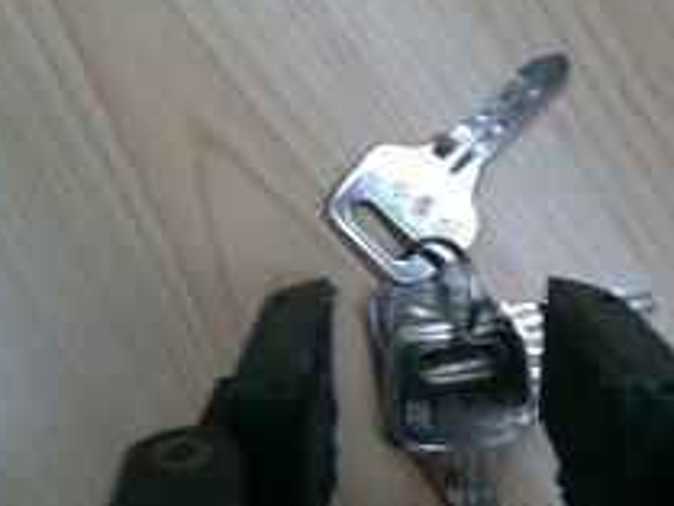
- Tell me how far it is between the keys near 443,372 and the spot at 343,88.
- Roughly 2.1 inches
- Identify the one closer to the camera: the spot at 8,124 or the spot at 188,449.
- The spot at 188,449
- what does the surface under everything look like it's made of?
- wood or wood laminate
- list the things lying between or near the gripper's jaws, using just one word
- keys
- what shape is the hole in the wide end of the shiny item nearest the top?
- a long rounded slot
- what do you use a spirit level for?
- checking if something is level
